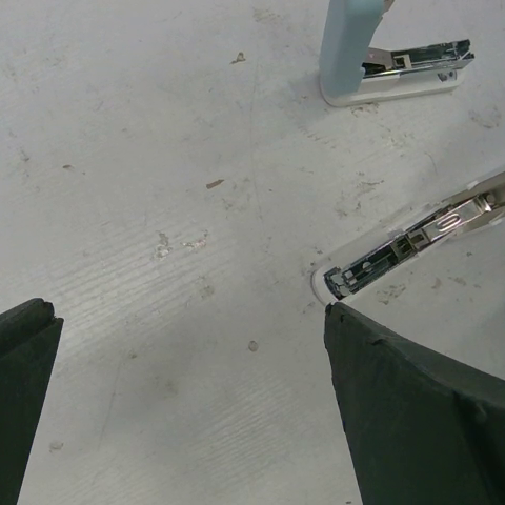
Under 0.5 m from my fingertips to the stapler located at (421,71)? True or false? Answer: True
